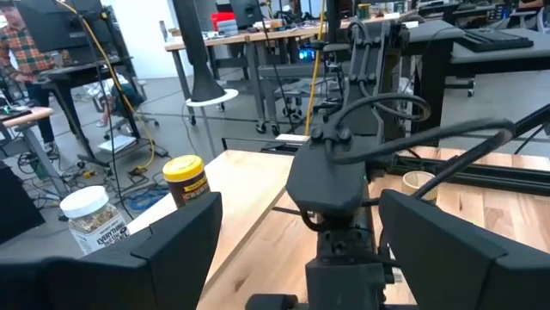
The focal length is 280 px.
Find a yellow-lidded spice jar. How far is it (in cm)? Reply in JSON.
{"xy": [184, 173], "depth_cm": 33.2}
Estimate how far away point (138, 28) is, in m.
5.085
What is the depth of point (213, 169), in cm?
56.2
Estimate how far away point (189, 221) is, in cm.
7.8
